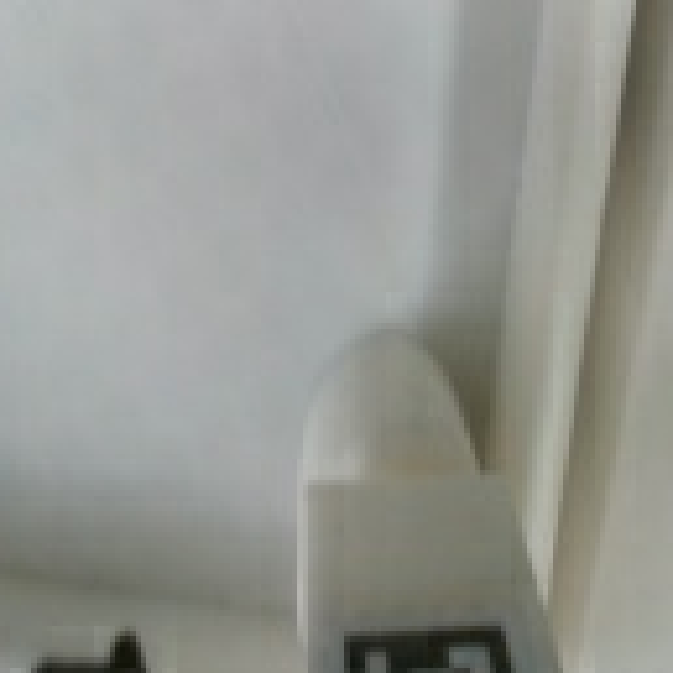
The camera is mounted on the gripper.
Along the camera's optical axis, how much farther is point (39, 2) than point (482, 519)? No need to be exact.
3 cm.
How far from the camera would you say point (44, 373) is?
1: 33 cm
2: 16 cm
2
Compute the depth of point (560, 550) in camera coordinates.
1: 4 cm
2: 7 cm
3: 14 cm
3
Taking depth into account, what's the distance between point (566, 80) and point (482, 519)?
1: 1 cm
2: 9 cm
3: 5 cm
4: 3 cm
3
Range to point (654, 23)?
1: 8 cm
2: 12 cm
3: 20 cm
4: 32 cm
2
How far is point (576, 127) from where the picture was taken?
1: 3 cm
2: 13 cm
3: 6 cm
2
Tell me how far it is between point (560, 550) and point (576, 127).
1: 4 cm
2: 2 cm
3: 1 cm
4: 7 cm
1
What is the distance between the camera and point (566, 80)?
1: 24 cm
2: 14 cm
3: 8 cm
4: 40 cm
2
